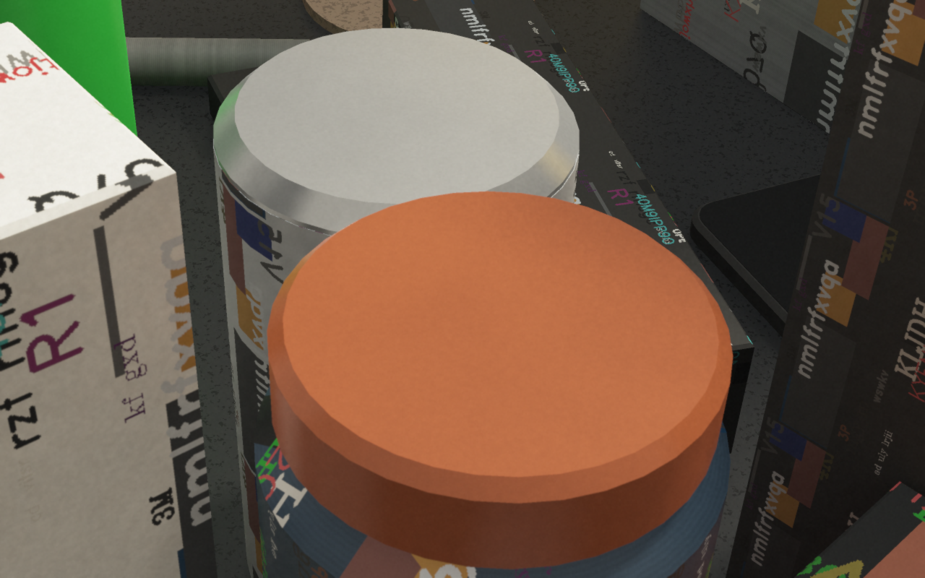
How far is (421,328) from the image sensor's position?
178 mm

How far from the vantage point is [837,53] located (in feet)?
1.544

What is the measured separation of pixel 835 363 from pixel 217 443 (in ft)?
0.541

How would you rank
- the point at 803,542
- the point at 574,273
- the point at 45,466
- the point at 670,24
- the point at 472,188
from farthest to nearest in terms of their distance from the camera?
the point at 670,24 > the point at 803,542 > the point at 472,188 > the point at 574,273 > the point at 45,466

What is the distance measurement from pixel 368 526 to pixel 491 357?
25mm

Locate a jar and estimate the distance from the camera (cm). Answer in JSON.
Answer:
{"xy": [492, 399], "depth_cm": 16.9}

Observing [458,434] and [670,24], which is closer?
[458,434]

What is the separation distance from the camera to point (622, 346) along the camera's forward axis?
0.582 feet

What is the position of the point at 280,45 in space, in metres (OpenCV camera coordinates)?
(-0.060, -0.081, 0.487)

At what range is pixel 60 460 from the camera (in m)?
0.158

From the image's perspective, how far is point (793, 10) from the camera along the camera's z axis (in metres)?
0.480

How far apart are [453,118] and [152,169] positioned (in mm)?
121

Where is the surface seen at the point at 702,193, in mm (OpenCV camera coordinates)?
(75, -30, 458)

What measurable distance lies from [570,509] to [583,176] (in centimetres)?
24.3

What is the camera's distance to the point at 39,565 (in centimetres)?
16.4

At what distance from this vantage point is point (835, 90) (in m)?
0.477

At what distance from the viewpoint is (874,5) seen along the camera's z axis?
0.227m

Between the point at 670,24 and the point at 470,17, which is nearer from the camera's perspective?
the point at 470,17
